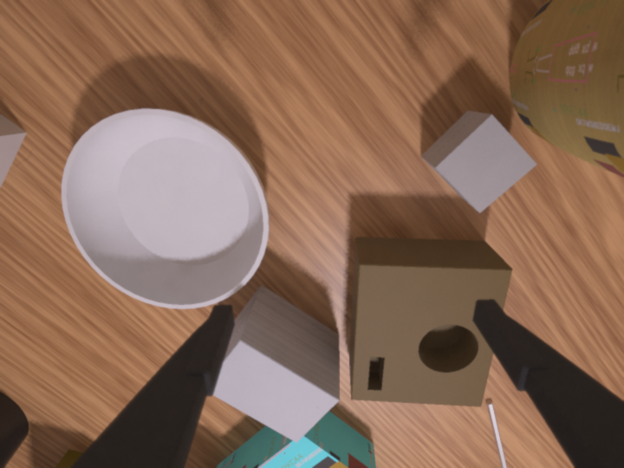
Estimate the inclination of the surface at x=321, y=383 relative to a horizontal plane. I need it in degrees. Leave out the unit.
89
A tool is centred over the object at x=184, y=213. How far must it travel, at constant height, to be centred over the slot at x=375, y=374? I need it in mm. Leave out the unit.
130
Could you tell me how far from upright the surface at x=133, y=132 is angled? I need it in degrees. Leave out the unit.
38
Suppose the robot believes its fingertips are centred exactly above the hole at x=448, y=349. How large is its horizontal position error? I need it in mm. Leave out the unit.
79
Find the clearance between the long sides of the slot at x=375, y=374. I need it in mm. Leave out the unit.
7
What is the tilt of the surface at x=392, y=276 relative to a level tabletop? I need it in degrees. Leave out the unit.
0
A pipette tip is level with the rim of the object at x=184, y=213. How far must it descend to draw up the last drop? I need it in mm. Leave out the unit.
22
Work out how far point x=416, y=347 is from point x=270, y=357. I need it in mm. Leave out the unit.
72
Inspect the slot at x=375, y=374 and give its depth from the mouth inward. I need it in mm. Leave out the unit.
13
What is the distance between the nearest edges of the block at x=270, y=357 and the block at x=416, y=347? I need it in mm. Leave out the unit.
7
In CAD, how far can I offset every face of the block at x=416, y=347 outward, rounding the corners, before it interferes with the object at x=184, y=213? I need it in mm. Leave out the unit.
44
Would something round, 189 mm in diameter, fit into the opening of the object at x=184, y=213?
no
